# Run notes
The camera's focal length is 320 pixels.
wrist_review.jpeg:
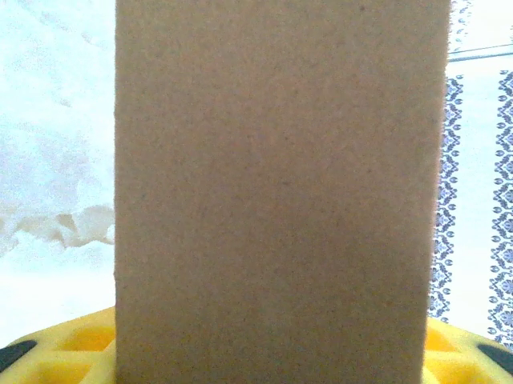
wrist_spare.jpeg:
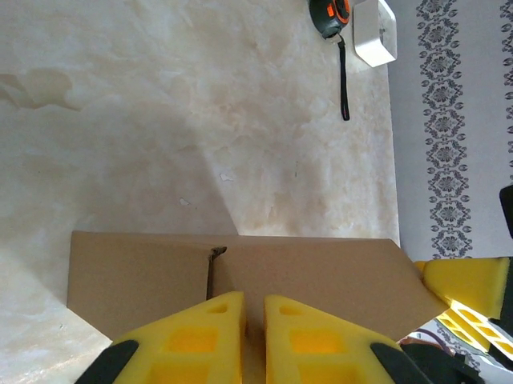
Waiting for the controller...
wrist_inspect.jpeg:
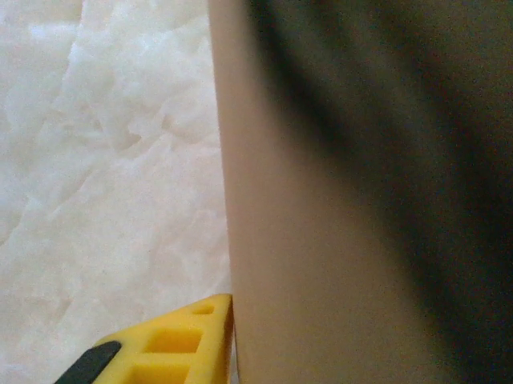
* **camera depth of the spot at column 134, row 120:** 16.4cm
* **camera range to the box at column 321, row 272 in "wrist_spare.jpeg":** 13.5cm
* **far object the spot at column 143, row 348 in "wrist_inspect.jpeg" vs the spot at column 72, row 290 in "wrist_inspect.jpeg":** The spot at column 72, row 290 in "wrist_inspect.jpeg"
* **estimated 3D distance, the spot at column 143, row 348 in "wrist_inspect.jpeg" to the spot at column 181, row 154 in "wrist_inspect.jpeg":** 11.4cm
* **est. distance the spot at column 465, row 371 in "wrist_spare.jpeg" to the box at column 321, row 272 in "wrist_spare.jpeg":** 34.0cm
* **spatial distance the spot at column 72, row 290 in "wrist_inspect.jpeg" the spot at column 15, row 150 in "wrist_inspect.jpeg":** 7.6cm
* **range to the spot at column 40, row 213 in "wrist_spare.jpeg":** 19.7cm
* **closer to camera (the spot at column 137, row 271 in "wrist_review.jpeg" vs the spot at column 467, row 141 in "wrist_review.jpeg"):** The spot at column 137, row 271 in "wrist_review.jpeg"
